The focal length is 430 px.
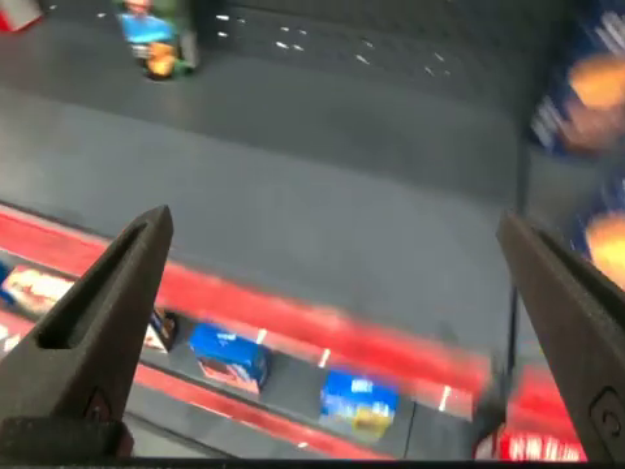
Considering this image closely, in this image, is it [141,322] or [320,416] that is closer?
[141,322]

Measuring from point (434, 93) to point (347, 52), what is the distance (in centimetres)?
11.2

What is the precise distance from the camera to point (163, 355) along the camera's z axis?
702mm

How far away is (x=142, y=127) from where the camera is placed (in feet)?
1.415

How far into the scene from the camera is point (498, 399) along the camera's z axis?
0.297 m

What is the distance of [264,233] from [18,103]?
324mm

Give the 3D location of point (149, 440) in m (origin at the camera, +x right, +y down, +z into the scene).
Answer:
(-0.381, 0.482, 0.983)

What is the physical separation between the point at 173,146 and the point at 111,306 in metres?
0.357

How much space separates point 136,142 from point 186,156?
5.8cm

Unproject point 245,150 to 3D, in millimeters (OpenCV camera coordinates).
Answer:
(-65, -81, 411)

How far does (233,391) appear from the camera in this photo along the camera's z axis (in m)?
0.673

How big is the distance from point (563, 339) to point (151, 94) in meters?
0.469

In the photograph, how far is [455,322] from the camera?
0.999 ft

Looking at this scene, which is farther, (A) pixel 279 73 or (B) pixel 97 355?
(A) pixel 279 73

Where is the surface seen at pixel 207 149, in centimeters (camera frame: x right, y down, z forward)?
(-10.2, -8.3, 41.2)

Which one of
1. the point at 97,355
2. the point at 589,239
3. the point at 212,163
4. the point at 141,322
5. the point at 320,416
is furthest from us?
the point at 320,416

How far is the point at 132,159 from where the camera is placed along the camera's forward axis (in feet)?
1.329

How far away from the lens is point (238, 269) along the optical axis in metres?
0.333

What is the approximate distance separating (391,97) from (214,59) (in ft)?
0.704

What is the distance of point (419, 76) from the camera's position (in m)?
0.474

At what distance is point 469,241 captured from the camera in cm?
34.6

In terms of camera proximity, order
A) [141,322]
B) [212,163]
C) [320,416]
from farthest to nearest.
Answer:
[320,416], [212,163], [141,322]

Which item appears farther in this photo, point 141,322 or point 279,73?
point 279,73
